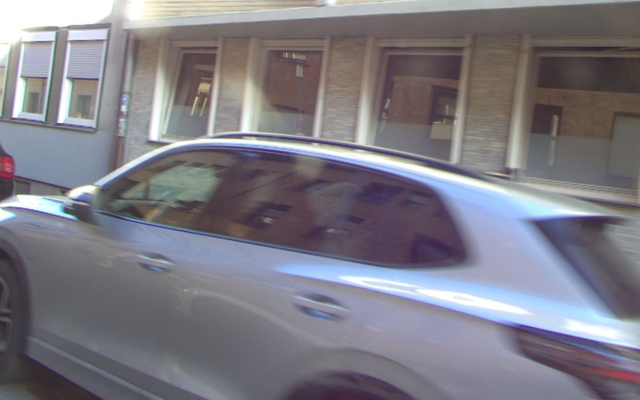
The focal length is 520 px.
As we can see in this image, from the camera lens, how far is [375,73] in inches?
239

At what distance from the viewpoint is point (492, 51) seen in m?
5.19

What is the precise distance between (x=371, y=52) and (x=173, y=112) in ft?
12.1

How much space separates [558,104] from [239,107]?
631 cm

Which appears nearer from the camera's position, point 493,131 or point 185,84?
point 493,131

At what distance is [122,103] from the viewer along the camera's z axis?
27.1 ft

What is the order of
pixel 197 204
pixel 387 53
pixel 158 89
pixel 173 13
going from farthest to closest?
pixel 158 89 → pixel 173 13 → pixel 387 53 → pixel 197 204

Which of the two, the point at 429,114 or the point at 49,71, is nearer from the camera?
the point at 429,114

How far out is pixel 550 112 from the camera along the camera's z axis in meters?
9.81

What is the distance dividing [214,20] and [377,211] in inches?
208

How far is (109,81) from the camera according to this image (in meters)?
8.66

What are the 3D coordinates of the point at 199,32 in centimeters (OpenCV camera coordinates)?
(-163, -220, 715)

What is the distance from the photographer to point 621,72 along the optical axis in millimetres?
4912

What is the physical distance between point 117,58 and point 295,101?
378cm

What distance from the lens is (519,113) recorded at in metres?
5.00

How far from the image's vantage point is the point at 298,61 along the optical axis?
926 cm

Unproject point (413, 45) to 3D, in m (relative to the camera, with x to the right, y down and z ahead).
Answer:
(1.07, -1.70, 5.78)

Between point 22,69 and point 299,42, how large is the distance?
656 cm

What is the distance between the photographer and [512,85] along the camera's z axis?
5052mm

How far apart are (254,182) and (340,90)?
12.9 ft

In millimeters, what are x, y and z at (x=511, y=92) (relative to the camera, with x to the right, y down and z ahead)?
(1950, -1048, 5050)

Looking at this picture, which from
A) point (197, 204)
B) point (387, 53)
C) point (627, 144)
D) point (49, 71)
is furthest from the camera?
point (49, 71)
